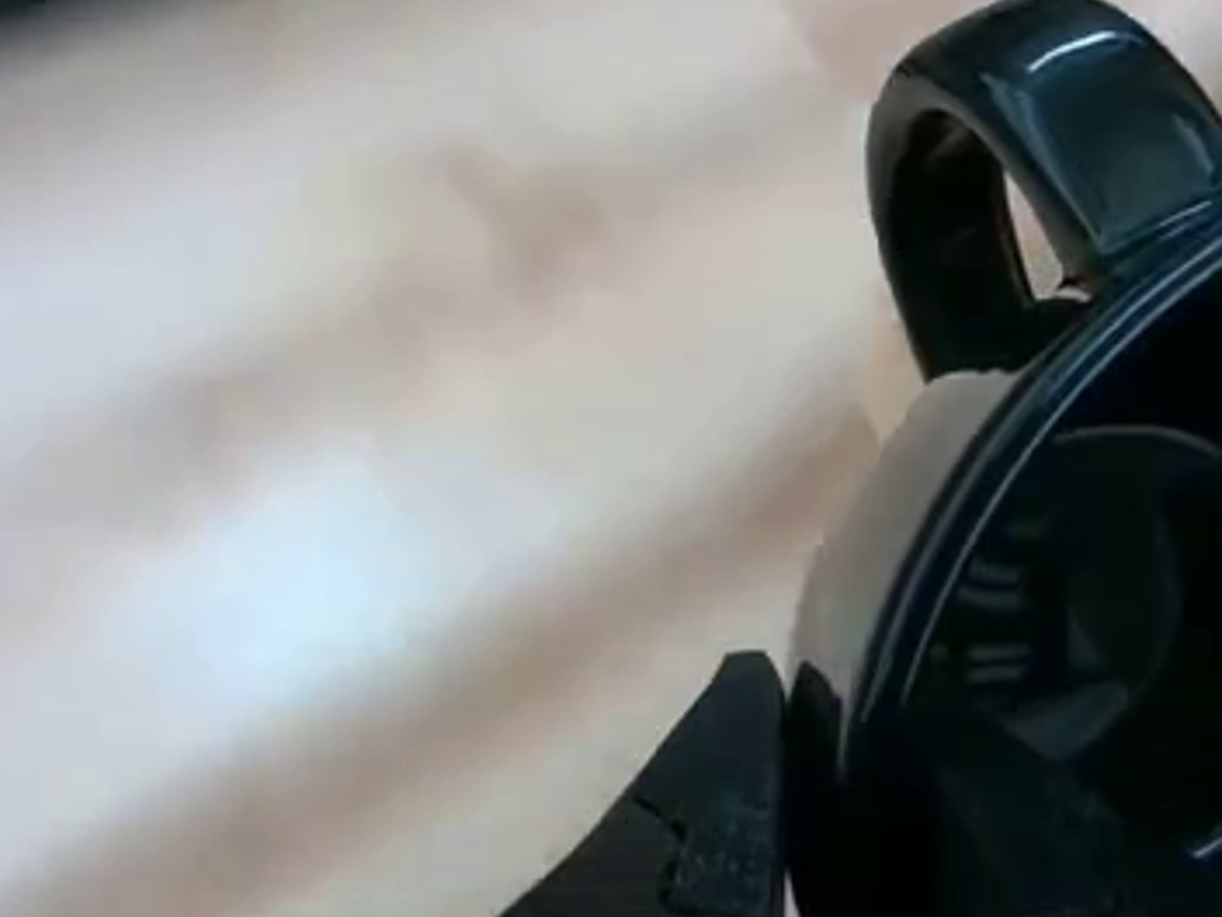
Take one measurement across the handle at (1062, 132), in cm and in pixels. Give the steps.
True size ≈ 4.0 cm
Edges: (887, 268), (1165, 53)
Apparent size = √((1165 − 887)² + (268 − 53)²) = 351 px
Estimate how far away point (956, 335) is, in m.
0.138
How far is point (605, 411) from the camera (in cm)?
33.8
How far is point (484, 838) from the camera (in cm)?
30.3
